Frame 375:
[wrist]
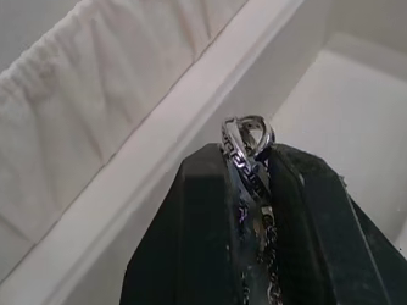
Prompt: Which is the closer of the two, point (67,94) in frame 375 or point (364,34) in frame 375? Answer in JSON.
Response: {"result": "point (67,94) in frame 375"}

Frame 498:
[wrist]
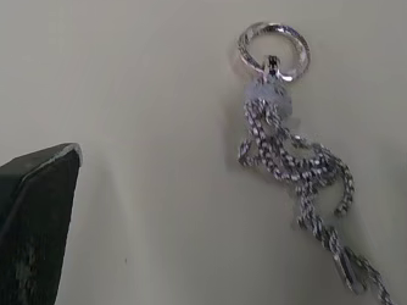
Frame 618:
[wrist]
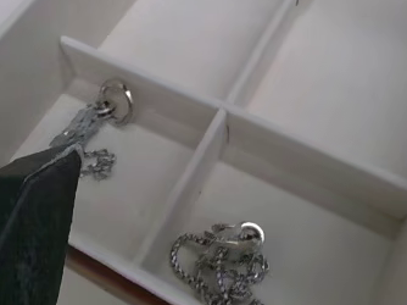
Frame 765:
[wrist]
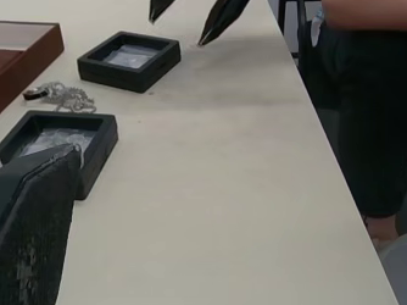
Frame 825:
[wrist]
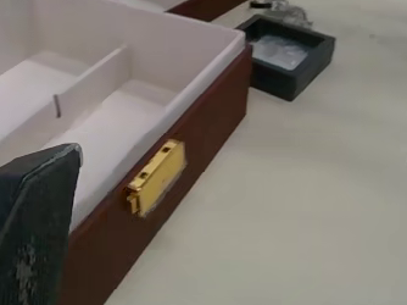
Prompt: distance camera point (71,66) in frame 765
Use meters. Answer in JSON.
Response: {"result_m": 0.452}

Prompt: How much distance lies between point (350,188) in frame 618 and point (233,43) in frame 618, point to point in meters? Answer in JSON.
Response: {"result_m": 0.092}

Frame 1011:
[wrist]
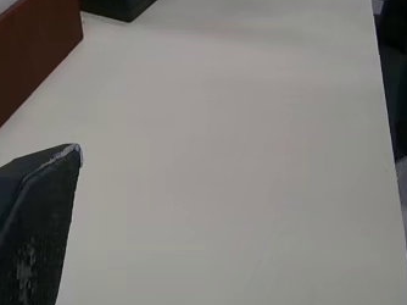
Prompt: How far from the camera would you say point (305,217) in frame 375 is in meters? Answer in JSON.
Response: {"result_m": 0.071}

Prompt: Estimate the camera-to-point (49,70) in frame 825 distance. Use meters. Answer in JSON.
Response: {"result_m": 0.330}

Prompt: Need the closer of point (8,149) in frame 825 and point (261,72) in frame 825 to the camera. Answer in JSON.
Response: {"result": "point (8,149) in frame 825"}

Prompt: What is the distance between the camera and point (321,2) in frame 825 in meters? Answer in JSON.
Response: {"result_m": 0.442}

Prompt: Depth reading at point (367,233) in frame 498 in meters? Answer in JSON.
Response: {"result_m": 0.119}

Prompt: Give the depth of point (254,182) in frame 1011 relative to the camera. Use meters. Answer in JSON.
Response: {"result_m": 0.218}

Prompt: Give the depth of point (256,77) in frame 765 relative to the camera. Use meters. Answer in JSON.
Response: {"result_m": 0.418}

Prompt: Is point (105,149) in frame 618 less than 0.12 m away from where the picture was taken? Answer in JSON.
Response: {"result": false}

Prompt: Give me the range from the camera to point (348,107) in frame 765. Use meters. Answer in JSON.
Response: {"result_m": 0.829}

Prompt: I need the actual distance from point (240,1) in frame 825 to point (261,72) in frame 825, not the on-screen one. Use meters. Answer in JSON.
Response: {"result_m": 0.135}

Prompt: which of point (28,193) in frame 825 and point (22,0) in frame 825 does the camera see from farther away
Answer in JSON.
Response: {"result": "point (22,0) in frame 825"}

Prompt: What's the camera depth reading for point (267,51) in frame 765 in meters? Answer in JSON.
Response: {"result_m": 0.457}

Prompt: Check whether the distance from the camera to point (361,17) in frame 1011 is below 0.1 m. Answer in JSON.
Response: {"result": false}

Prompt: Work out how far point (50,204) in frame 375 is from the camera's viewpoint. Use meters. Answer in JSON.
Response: {"result_m": 0.168}

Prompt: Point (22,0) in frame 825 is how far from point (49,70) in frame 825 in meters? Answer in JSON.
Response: {"result_m": 0.050}

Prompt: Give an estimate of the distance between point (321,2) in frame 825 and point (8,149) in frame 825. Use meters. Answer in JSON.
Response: {"result_m": 0.321}

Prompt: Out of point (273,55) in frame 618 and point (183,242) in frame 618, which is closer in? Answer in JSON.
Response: {"result": "point (183,242) in frame 618"}

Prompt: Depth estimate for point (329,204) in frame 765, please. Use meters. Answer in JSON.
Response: {"result_m": 0.288}

